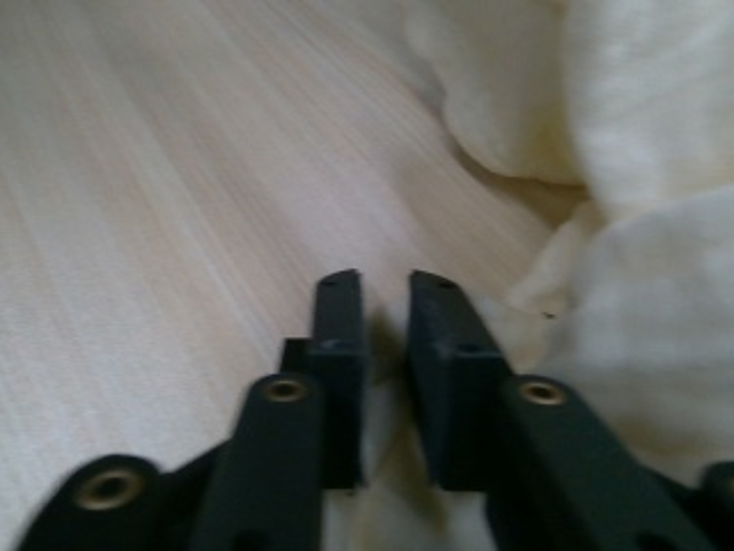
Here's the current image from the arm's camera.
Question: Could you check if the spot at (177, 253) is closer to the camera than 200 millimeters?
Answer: yep

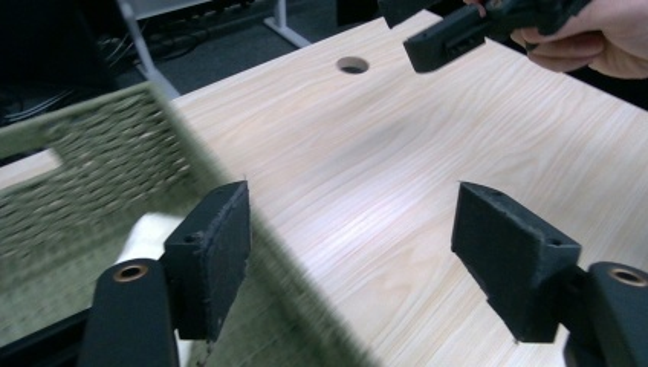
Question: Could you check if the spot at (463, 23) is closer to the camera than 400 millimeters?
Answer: yep

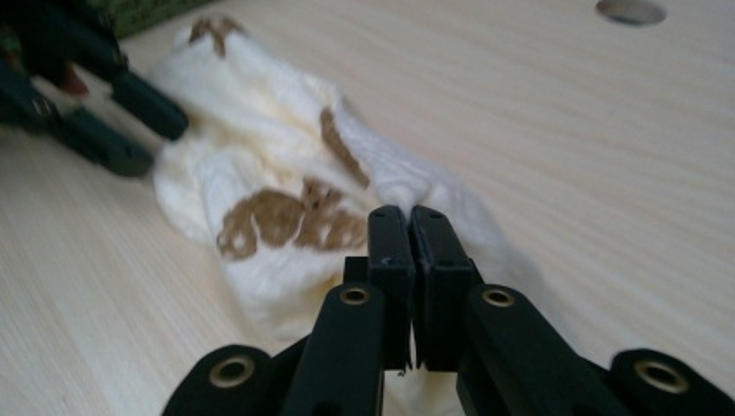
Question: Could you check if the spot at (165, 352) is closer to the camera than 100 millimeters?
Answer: nope

